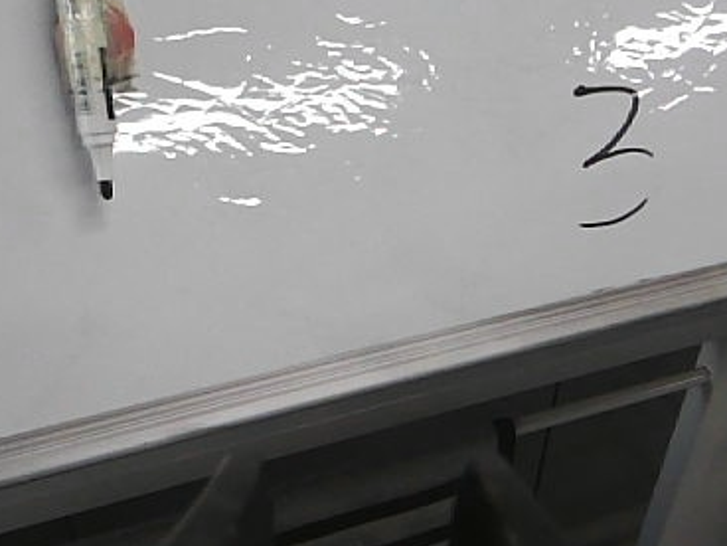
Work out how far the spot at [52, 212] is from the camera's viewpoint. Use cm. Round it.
39
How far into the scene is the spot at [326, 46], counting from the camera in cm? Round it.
42
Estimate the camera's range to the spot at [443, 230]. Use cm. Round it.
45
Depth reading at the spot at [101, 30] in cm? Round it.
37
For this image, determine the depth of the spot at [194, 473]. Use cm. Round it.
44
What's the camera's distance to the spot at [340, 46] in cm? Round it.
42
